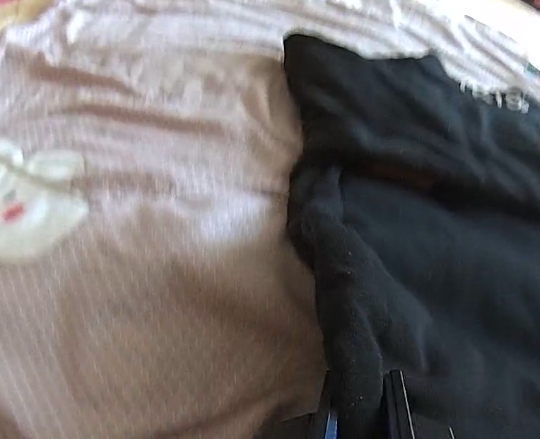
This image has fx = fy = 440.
> 80 mm — is the spot at <218, 256> closer than that to the camera?
A: Yes
B: No
B
> I'd like the distance from the camera to the spot at <16, 88>.
A: 283 mm
B: 547 mm
A
> What's the distance to the spot at <346, 31> from the camera position?
A: 453 mm
B: 249 mm
A
> I'd like to know the distance between the spot at <218, 256> and the spot at <346, 31>.
A: 230 mm
B: 370 mm
C: 143 mm
D: 596 mm
B
> When you look at this photo, can you tell me which of the two, the spot at <47, 69> or the spot at <182, 172>, is positioned farther away from the camera that took it?
A: the spot at <47, 69>
B: the spot at <182, 172>
A
> How far is the spot at <36, 115> from me, looking through this camera?
A: 157 mm
B: 435 mm
C: 94 mm
D: 261 mm
D
> How far into the scene is the spot at <427, 259>, counting from the camera?
A: 59 mm
B: 31 mm
C: 207 mm
D: 110 mm
C
